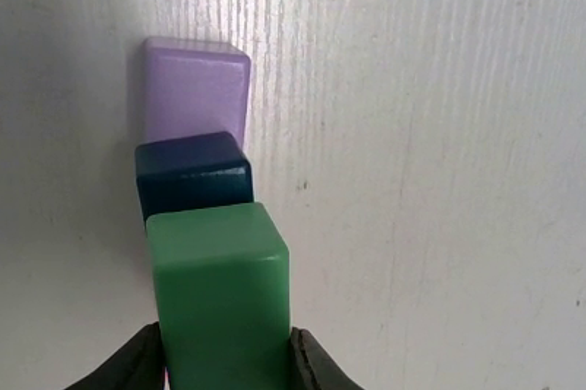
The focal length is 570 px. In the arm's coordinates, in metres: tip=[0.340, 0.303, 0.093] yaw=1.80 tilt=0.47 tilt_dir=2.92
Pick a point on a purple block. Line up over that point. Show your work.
Purple block: at (196, 78)
Going straight down, the gripper lands at: (228, 339)
Offset right in the picture ~ 0.000 m
Offset up in the picture ~ 0.058 m
Picture right, in the arm's axes = (cos(yaw), sin(yaw)) = (cos(1.80), sin(1.80)) = (-0.227, 0.974)
Picture up, in the arm's axes = (-sin(yaw), cos(yaw)) = (-0.974, -0.227)
Move = offset right * picture right + offset up * picture up = 0.000 * (-0.227, 0.974) + 0.058 * (-0.974, -0.227) = (-0.056, -0.013) m
Target = tip + move = (0.340, 0.303) + (-0.056, -0.013) = (0.284, 0.290) m
Distance to move = sqrt((-0.056)**2 + (-0.013)**2) = 0.057 m
Lined up already (within 0.02 m)? 0.057 >= 0.02, so no
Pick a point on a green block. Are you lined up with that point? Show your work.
Green block: at (221, 256)
Going straight down, the gripper lands at: (228, 339)
Offset right in the picture ~ -0.004 m
Offset up in the picture ~ 0.029 m
Picture right, in the arm's axes = (cos(yaw), sin(yaw)) = (cos(1.80), sin(1.80)) = (-0.227, 0.974)
Picture up, in the arm's axes = (-sin(yaw), cos(yaw)) = (-0.974, -0.227)
Move = offset right * picture right + offset up * picture up = -0.004 * (-0.227, 0.974) + 0.029 * (-0.974, -0.227) = (-0.027, -0.010) m
Target = tip + move = (0.340, 0.303) + (-0.027, -0.010) = (0.313, 0.293) m
Distance to move = sqrt((-0.027)**2 + (-0.010)**2) = 0.029 m
Lined up (within 0.02 m)? 0.029 >= 0.02, so no
